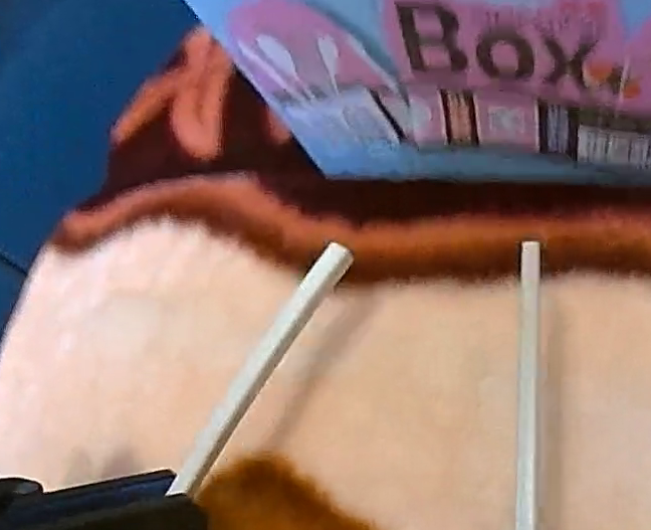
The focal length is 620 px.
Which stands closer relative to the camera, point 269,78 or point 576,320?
point 576,320

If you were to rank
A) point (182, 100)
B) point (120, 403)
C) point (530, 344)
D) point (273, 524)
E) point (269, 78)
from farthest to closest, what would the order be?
point (182, 100) > point (120, 403) > point (269, 78) > point (273, 524) > point (530, 344)

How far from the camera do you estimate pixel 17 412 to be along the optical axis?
299mm

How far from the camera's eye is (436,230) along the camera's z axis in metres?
0.194

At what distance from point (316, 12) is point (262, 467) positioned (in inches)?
5.31

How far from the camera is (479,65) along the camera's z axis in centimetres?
16.4

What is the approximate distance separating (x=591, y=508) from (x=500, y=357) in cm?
4.7

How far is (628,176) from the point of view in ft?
0.561

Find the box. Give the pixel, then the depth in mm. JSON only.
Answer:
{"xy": [515, 18], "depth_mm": 145}

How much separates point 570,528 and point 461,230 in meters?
0.098

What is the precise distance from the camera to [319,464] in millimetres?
167

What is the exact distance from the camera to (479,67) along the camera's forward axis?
0.165 meters

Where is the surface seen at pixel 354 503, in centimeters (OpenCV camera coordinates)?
(0.6, 6.2, 15.4)

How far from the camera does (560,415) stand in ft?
0.446

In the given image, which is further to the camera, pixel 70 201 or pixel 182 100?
pixel 70 201

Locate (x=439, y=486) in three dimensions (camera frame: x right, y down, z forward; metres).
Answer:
(0.028, 0.054, 0.143)

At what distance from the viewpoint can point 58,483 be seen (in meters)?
0.242

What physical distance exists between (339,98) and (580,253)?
3.74 inches
